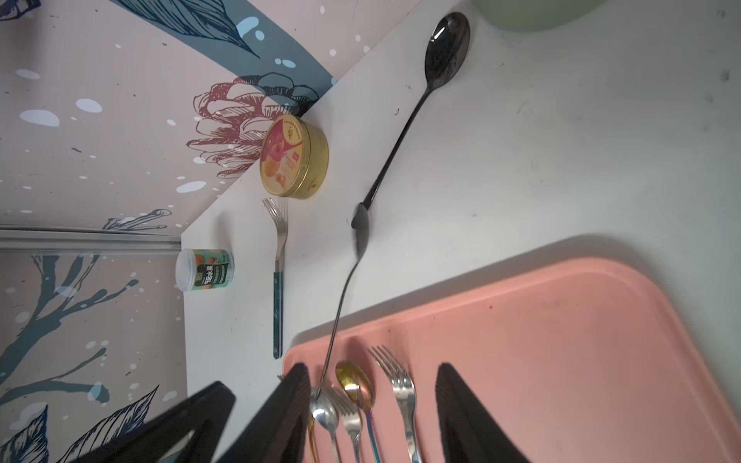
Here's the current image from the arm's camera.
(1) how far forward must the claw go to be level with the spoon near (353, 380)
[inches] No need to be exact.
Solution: 4
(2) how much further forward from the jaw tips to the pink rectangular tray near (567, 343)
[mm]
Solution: 65
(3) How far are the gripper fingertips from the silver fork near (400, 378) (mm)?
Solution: 180
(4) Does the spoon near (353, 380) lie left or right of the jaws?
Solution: left
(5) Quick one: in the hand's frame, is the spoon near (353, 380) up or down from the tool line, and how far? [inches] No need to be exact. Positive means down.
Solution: 6
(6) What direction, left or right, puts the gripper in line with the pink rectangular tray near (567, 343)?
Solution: right
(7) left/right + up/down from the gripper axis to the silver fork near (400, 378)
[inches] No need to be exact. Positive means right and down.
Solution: 1, 6
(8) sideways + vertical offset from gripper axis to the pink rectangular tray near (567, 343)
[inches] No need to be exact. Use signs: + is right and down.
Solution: 5, 2
